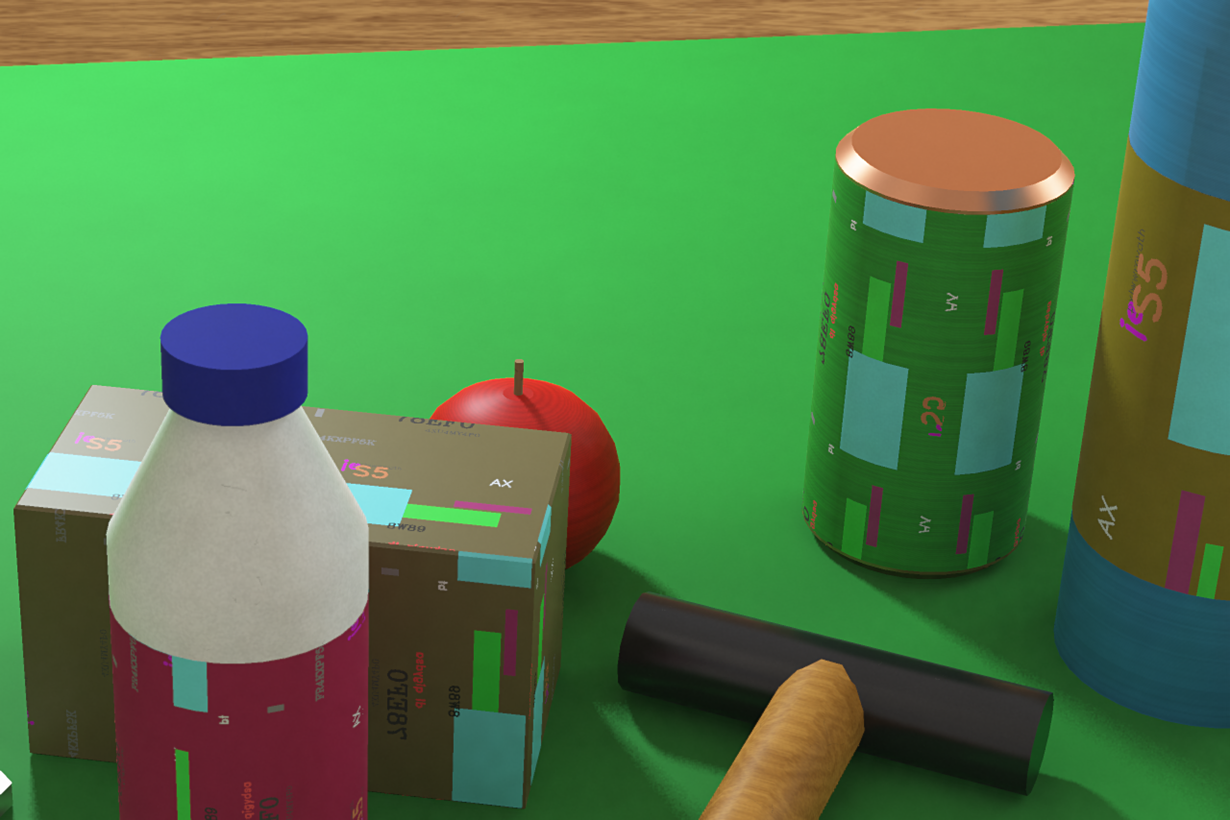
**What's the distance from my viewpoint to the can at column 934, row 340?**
731 mm

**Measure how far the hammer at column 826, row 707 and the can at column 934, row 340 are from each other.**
117 mm

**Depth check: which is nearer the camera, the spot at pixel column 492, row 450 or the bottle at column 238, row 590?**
The bottle at column 238, row 590

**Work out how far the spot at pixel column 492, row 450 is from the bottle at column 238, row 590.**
139 mm

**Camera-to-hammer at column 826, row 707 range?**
670 mm

